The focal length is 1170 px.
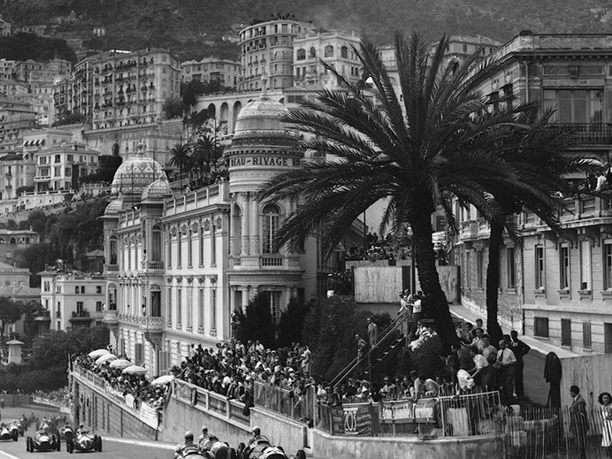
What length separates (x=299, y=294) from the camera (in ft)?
162

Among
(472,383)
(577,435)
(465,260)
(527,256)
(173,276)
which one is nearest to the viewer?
(577,435)

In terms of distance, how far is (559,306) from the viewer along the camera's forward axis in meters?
33.3

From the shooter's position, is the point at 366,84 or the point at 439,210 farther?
the point at 439,210

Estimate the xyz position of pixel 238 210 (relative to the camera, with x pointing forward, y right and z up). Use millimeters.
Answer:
(49841, -2872, 791)

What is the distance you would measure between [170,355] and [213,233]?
12.8 meters

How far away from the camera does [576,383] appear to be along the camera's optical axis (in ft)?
72.8

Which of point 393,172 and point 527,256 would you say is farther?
point 527,256

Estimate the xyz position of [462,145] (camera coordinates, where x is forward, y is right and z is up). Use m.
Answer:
(26.92, 3.59, 1.93)

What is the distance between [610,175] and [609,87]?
12687 mm

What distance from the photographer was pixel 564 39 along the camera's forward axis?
4281cm

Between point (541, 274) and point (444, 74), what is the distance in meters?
9.80

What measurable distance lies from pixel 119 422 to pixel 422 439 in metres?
38.8

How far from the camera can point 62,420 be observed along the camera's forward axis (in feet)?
263

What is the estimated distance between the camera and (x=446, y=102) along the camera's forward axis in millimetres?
27063

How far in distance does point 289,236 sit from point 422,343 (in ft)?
13.9

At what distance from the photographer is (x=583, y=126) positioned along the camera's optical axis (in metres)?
32.2

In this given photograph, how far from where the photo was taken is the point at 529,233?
35588 mm

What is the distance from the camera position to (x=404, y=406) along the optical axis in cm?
2355

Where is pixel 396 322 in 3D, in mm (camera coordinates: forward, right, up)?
(34395, 2651, -2713)

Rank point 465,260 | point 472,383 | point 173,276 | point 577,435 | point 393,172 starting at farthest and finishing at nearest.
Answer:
point 173,276 → point 465,260 → point 393,172 → point 472,383 → point 577,435

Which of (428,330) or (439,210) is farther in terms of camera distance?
(439,210)

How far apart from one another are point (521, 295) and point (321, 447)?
40.6 ft
